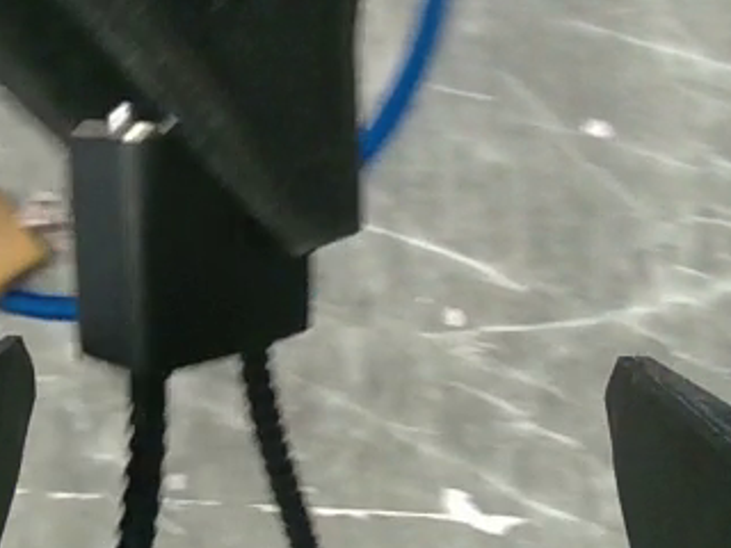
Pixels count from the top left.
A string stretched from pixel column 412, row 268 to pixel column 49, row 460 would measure 19.1cm.
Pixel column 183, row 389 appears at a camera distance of 45.2cm.
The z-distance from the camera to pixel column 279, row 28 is 12.0cm.
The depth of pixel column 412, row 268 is 44.3cm.
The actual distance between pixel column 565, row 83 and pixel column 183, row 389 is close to 22.4cm.
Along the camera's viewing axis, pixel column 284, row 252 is 13.6cm out.
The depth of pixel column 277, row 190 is 12.5cm.
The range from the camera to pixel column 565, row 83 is 45.3cm.
